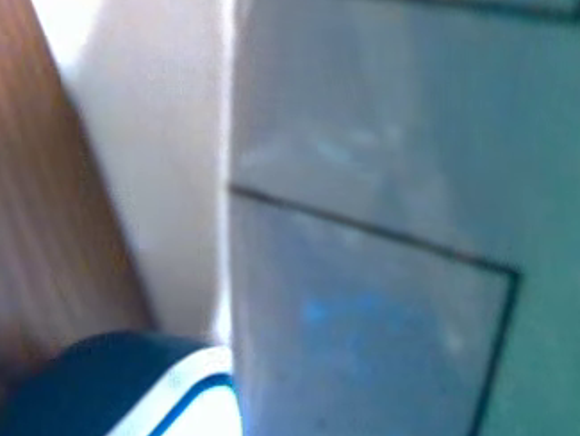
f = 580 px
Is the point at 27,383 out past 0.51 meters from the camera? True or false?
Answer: false
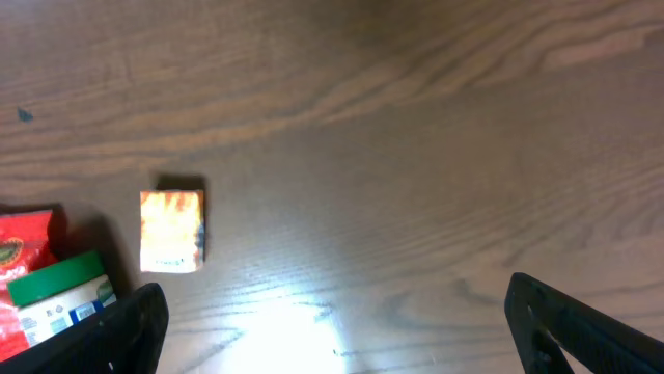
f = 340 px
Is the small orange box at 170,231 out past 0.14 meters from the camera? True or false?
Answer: true
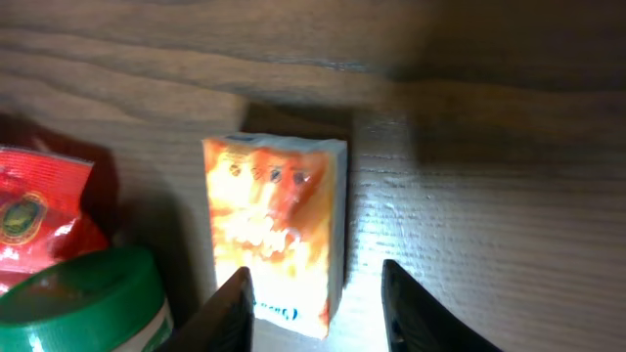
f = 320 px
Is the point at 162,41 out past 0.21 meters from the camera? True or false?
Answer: false
